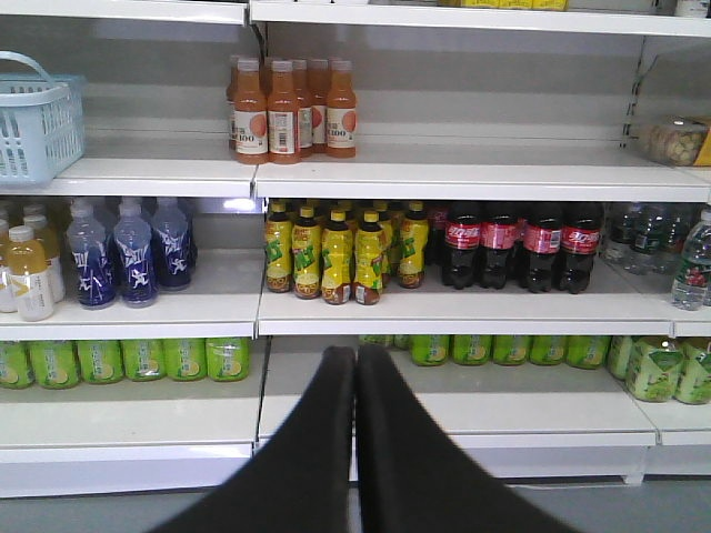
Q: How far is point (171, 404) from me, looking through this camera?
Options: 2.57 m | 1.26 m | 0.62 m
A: 1.26 m
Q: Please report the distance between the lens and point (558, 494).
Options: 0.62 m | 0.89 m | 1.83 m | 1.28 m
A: 1.28 m
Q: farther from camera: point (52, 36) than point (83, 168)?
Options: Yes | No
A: Yes
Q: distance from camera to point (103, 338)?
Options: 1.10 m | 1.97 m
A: 1.10 m
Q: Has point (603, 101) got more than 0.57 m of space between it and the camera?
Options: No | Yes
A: Yes
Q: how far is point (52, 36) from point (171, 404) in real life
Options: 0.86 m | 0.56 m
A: 0.86 m
